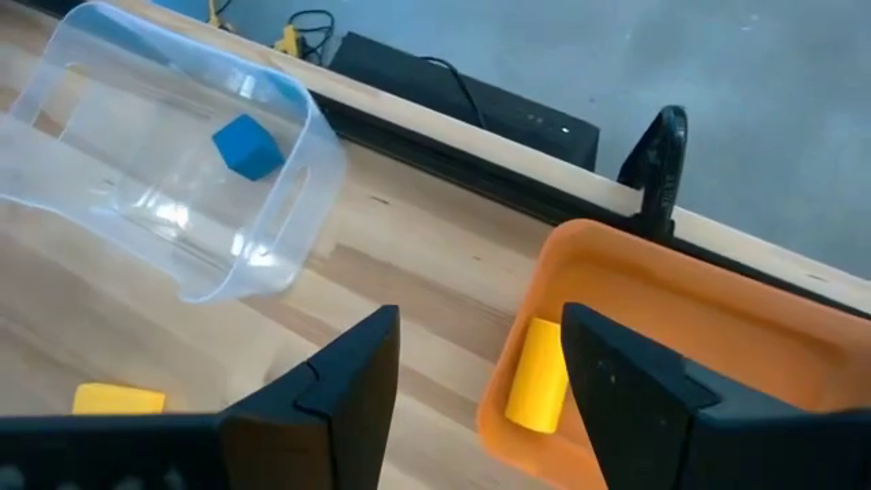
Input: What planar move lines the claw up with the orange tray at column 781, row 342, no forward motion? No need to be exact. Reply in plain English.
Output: 0.19m right and 0.09m down in the end effector's frame.
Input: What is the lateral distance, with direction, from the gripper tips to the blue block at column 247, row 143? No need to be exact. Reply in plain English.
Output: That's 0.15m left.
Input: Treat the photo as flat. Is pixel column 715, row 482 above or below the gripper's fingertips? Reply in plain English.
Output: Pixel column 715, row 482 appears below the gripper's fingertips in the photo.
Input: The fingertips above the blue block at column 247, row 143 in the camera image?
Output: No.
